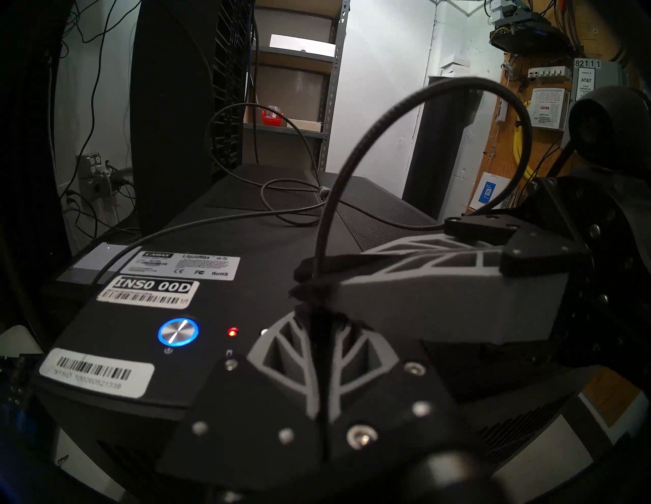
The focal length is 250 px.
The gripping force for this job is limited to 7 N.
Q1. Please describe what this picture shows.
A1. A robotic gripper with grey and black fingers is positioned over a black electronic enclosure with an illuminated power button, in a cluttered room with cables, shelving and wall-mounted equipment.

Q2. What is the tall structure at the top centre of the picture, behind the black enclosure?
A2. It is a shelving unit with a few items on its shelves.

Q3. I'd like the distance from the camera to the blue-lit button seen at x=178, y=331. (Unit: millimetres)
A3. 105

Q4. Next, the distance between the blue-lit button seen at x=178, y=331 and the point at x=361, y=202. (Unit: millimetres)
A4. 330

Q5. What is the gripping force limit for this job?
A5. 7 N.

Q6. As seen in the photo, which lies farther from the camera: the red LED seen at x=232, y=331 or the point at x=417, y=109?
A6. point at x=417, y=109

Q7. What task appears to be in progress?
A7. The gripper appears to be handling a black cable above the electronic enclosure.

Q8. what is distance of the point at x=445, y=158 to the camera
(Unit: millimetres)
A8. 1468

